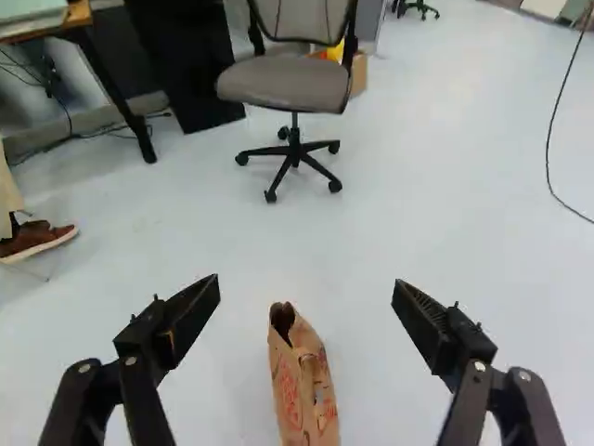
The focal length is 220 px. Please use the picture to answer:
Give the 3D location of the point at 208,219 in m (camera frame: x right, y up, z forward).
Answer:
(-0.501, 0.064, 1.140)

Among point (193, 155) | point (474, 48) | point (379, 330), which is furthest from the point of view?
point (474, 48)

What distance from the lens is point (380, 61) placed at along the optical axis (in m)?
2.326

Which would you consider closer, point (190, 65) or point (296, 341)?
point (296, 341)

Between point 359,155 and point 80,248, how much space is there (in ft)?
5.231

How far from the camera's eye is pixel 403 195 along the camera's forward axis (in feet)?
4.065

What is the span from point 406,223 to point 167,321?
3.869ft

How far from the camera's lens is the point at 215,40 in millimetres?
1133

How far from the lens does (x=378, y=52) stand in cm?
250.3

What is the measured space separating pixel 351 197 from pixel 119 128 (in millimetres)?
1747

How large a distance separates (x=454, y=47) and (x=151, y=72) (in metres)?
3.329

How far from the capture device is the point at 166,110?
170.8 centimetres

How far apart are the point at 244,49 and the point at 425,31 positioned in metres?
3.061

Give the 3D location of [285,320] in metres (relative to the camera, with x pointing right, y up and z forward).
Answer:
(-0.056, -0.243, 0.613)

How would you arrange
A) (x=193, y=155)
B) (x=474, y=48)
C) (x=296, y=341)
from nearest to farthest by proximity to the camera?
(x=296, y=341), (x=193, y=155), (x=474, y=48)

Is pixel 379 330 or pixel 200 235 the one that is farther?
pixel 200 235

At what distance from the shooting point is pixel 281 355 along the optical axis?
581 mm

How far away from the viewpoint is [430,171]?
1.354 m

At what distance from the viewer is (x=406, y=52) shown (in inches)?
98.51

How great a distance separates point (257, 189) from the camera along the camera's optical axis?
1252 mm

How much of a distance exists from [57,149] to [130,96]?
0.625 metres

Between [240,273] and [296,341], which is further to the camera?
[240,273]

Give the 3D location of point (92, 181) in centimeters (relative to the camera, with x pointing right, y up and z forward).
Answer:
(-127.0, 30.2, 129.2)
